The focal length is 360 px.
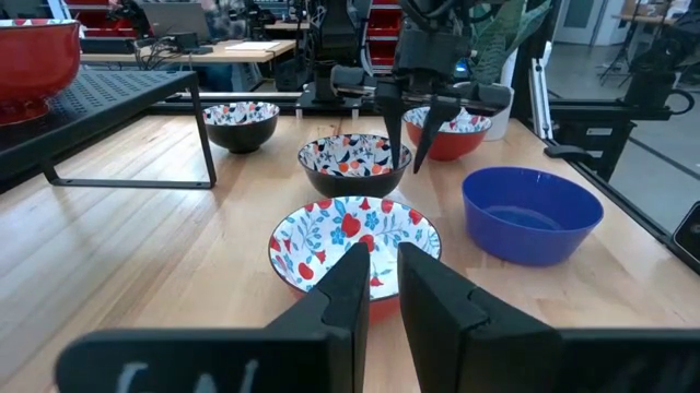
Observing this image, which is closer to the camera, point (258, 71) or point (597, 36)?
point (258, 71)

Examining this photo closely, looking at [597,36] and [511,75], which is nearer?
[511,75]

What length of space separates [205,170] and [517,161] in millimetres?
443

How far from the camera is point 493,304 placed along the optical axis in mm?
66

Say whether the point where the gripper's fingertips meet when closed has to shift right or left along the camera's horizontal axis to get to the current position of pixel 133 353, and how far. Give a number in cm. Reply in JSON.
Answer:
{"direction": "left", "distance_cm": 3.2}

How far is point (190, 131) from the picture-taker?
0.623m

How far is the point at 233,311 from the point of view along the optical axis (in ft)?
0.884

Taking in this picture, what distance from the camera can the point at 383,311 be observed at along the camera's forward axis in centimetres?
22.6

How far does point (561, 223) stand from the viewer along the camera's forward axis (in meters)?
0.351

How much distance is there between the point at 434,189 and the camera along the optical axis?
0.435 m

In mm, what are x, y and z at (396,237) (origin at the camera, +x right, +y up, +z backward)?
(36, -31, -293)

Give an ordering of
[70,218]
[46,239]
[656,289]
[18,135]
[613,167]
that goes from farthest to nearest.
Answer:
[613,167] → [70,218] → [46,239] → [656,289] → [18,135]

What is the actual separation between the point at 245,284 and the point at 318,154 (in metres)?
0.185

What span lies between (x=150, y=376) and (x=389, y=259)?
26.4 centimetres

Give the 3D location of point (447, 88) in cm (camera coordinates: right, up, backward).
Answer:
(9.7, 11.4, -36.1)

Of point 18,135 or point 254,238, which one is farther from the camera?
point 254,238

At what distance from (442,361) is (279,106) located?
0.678 metres

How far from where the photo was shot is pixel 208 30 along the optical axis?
2.082 m

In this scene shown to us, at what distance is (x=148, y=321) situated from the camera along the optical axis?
260mm

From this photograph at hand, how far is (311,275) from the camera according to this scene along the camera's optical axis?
11.00 inches

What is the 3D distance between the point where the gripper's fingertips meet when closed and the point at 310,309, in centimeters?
4.8

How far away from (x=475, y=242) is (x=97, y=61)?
2303 mm

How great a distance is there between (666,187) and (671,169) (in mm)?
328

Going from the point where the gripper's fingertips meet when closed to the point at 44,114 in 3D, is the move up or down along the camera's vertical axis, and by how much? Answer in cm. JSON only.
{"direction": "up", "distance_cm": 7.8}

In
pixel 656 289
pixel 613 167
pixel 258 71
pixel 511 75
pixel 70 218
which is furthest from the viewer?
pixel 258 71

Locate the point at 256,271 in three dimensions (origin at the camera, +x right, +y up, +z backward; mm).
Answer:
(-84, -62, -309)

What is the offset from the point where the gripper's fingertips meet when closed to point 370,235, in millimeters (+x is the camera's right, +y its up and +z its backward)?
(5, -11, -196)
